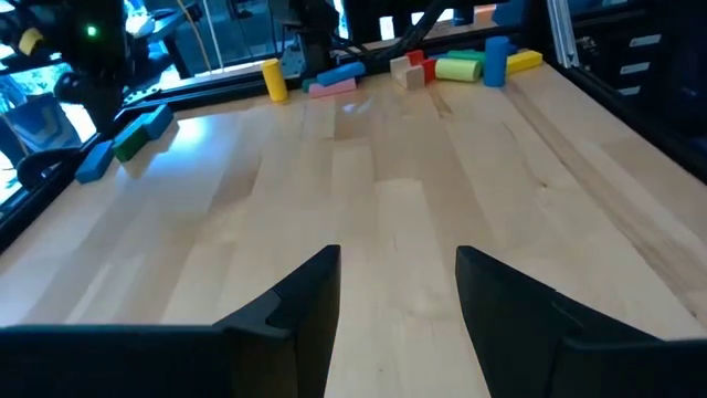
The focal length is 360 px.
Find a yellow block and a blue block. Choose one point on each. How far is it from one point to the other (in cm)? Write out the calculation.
Yellow block: pixel (526, 60), depth ≈ 51.2 cm
Blue block: pixel (347, 71), depth ≈ 56.4 cm
Difference in the image plane ≈ 25.9 cm
Depth difference = 56.4 - 51.2 = 5.2 cm
Straight-line distance = √(difference in the image plane² + depth difference²) = √(25.9² + 5.2²) = 26.4 cm
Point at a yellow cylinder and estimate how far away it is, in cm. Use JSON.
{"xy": [273, 77], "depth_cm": 56.5}
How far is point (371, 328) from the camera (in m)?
0.250
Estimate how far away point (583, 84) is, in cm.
45.9
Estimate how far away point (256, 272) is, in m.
0.308
